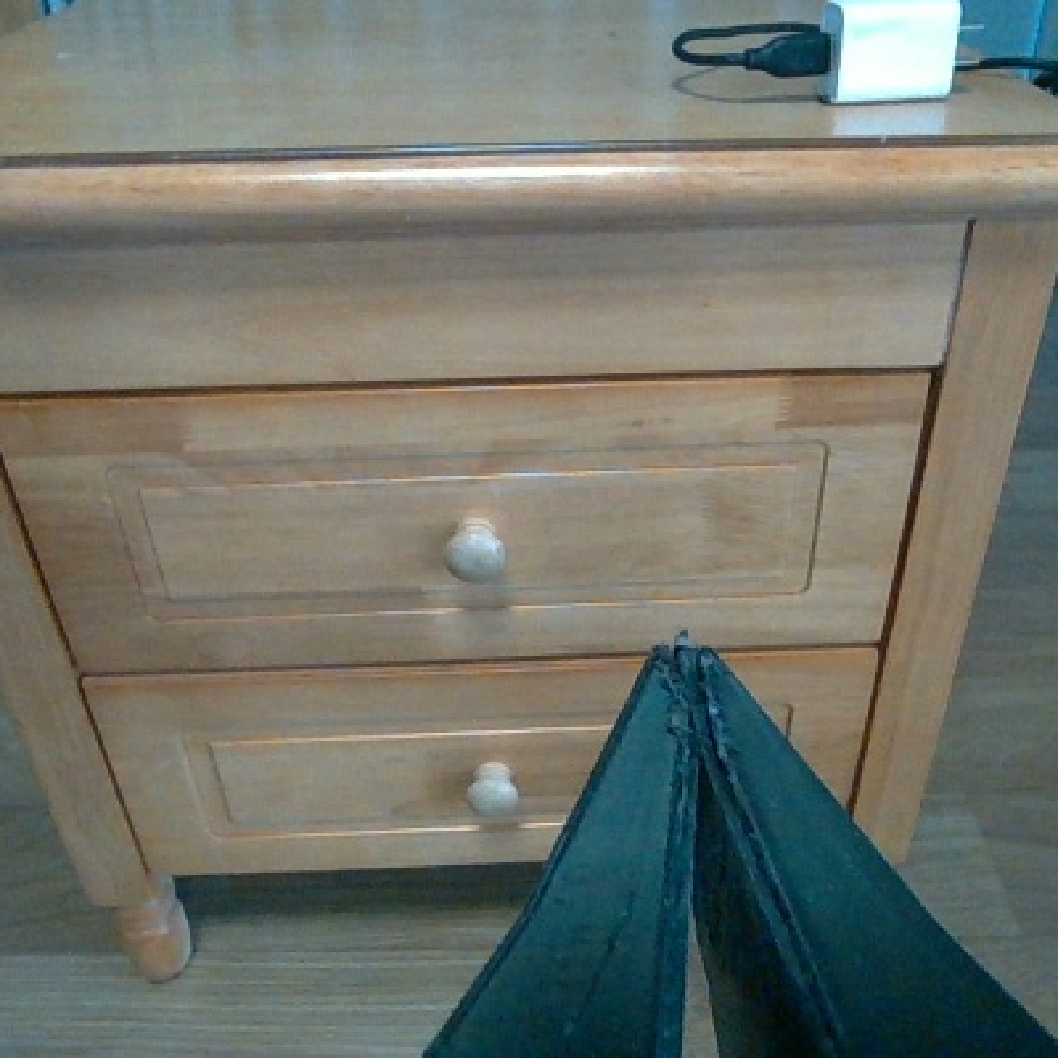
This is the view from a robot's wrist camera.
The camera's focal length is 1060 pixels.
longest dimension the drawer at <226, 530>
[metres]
0.371 metres.
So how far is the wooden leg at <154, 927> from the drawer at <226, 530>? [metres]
0.298 metres.
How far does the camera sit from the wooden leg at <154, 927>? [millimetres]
591 millimetres.
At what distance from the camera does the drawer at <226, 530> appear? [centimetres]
43.9 centimetres.
